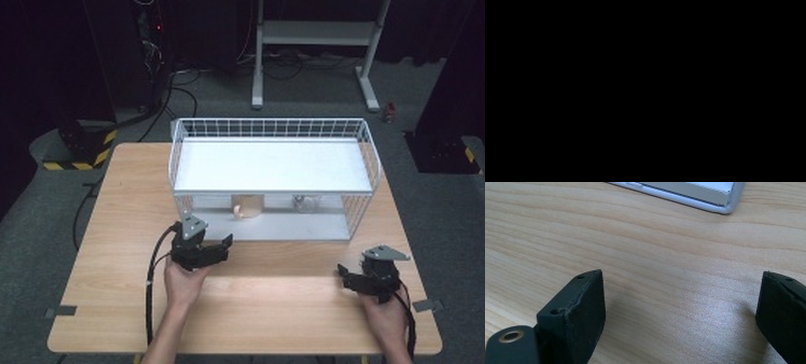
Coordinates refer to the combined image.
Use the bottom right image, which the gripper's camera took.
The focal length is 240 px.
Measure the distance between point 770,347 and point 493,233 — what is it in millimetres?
151

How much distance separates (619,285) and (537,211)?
0.07 meters

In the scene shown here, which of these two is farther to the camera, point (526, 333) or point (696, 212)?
point (696, 212)

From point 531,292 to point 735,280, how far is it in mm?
98

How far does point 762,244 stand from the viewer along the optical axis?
12.1 centimetres

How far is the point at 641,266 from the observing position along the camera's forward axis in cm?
11.8

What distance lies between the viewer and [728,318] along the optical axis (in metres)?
0.10

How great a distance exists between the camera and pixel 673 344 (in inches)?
3.86

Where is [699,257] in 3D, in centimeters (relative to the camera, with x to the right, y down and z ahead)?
(2.8, -0.8, 11.9)

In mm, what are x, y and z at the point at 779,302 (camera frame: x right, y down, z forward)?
(45, 10, 75)

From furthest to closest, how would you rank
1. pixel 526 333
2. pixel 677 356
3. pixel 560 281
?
pixel 560 281, pixel 677 356, pixel 526 333

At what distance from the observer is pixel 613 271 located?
0.12 m

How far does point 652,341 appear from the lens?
9.9 cm

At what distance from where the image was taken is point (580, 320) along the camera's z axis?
71 mm

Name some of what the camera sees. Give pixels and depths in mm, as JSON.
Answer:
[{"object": "tabletop", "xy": [650, 257], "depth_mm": 120}]

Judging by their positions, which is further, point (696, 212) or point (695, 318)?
point (696, 212)

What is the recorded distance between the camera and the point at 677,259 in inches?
4.67

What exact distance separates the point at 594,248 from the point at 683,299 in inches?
2.13
